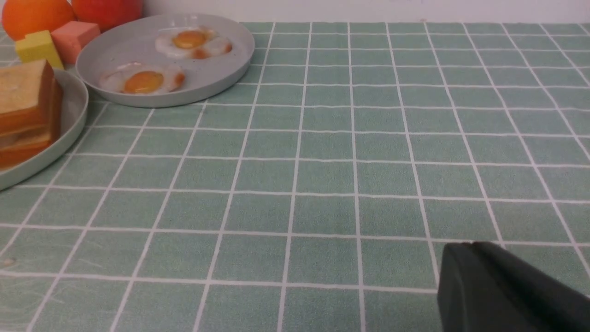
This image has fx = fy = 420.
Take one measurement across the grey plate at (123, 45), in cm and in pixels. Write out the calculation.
Real size ≈ 18.5 cm
Opposite edges: (77, 71), (253, 49)
Apparent size = sqrt((253 - 77)^2 + (71 - 49)^2) = 177 px
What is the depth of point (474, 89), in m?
0.422
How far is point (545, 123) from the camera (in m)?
0.376
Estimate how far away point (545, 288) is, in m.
0.087
